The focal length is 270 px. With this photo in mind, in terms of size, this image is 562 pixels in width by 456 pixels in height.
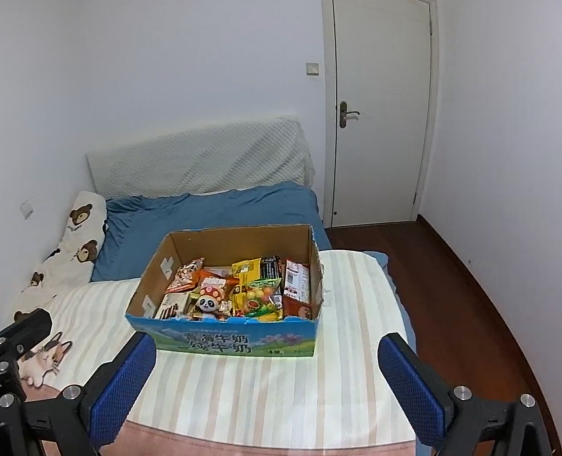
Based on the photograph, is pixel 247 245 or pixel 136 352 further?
pixel 247 245

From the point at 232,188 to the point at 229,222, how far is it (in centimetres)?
43.5

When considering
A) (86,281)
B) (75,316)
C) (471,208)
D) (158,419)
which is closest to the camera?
(158,419)

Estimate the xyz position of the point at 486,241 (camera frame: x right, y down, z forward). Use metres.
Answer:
(1.316, 0.045, 1.362)

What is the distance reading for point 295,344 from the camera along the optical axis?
1.348 ft

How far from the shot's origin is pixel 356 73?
157.2 cm

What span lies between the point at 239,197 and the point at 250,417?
143.1 cm

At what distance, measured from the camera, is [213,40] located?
139.9cm

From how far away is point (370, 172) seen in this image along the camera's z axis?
1922 mm

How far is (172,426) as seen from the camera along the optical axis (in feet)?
1.062

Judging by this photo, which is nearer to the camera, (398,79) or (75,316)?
(75,316)

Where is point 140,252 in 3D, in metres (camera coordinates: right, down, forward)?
(-0.739, 0.116, 1.294)

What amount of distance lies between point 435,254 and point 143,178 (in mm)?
2201

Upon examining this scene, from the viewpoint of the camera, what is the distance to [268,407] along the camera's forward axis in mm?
368

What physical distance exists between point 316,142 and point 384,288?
1.450 meters

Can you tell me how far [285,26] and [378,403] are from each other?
190.5 centimetres

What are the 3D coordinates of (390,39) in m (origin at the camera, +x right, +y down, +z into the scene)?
(0.771, -1.343, 1.439)

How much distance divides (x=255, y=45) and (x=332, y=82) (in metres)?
0.555

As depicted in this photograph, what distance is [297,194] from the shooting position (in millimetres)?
1632

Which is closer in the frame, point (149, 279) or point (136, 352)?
point (136, 352)

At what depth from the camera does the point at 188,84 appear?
152.8 centimetres

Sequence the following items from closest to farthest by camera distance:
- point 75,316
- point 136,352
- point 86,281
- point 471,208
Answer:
point 136,352
point 75,316
point 86,281
point 471,208

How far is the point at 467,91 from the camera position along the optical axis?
4.266ft
